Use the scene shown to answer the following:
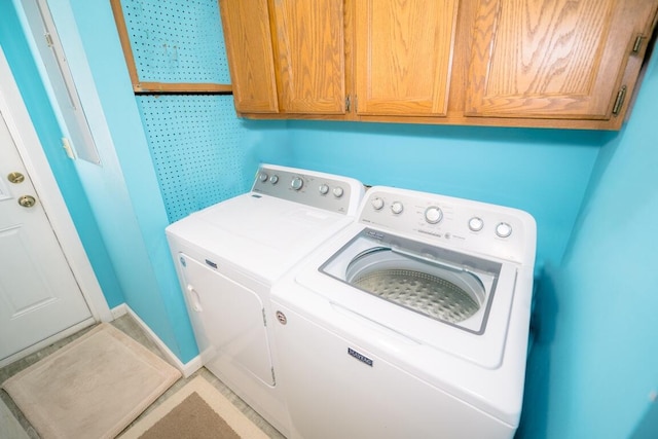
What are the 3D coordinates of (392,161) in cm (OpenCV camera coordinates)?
(36, -33, 159)

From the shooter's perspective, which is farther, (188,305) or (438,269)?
(188,305)

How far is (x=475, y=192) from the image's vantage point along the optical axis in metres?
1.38

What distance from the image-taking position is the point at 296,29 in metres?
1.23

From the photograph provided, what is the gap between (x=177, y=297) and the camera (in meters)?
1.63

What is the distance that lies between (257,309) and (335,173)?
1.02 meters

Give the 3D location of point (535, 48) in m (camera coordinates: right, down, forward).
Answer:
(0.62, -0.51, 0.84)

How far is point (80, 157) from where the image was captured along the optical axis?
5.58ft

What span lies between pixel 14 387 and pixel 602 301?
2969 mm

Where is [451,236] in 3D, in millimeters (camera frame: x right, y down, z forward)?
(524, 75, 1189)

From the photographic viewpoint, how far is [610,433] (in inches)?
19.1

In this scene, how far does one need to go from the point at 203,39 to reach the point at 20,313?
2191mm

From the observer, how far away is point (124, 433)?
4.94ft

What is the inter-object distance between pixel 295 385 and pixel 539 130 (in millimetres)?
1432

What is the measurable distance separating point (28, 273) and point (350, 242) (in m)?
2.23

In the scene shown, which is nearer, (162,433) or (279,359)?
(279,359)

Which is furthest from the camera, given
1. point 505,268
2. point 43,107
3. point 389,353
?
point 43,107

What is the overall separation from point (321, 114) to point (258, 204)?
655 mm

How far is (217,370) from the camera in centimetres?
171

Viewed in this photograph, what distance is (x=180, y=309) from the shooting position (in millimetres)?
1663

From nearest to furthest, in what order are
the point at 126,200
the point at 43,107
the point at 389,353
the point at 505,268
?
the point at 389,353
the point at 505,268
the point at 126,200
the point at 43,107

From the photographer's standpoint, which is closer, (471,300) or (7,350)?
(471,300)

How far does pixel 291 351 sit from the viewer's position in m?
1.04
